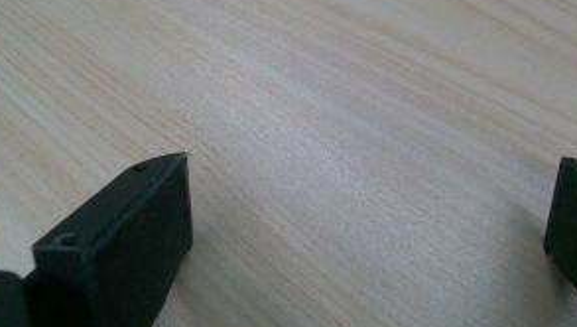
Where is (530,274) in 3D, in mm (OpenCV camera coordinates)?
(56, 26, 95)

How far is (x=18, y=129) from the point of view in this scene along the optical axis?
124 mm

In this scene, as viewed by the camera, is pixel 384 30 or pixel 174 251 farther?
pixel 384 30

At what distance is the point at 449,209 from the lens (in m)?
0.103

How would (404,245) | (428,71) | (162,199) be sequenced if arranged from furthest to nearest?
(428,71)
(404,245)
(162,199)

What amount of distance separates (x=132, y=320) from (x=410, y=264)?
0.060 meters

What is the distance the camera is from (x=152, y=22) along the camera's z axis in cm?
13.8

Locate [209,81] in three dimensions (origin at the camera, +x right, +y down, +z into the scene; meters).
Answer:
(-0.023, -0.024, 0.126)

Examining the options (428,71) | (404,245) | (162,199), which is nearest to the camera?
(162,199)

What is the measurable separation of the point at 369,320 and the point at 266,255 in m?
0.027

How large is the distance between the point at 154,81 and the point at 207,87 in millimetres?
16

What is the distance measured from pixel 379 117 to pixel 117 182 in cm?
7.0

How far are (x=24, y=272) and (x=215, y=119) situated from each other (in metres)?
0.057

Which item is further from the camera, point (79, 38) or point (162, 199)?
point (79, 38)

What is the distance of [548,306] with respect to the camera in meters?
0.091

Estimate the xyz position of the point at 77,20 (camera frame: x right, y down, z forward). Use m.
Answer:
(-0.067, -0.046, 0.141)

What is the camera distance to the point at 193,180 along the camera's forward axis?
112 mm

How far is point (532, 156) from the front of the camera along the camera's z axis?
10.7 cm

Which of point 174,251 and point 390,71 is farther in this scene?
point 390,71

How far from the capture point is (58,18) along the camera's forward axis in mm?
141

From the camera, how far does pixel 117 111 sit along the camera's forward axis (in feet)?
0.406

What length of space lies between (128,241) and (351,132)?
6.8cm

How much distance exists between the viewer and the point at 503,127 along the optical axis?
4.40 inches
